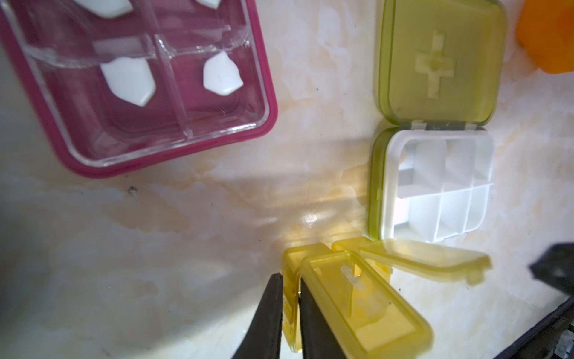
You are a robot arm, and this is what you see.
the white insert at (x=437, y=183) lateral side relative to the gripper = right
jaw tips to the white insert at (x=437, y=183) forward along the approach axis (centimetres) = 4.2
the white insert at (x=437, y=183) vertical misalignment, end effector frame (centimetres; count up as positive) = 2.9
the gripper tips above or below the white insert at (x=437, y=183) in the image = below
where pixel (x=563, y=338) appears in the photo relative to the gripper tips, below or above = below
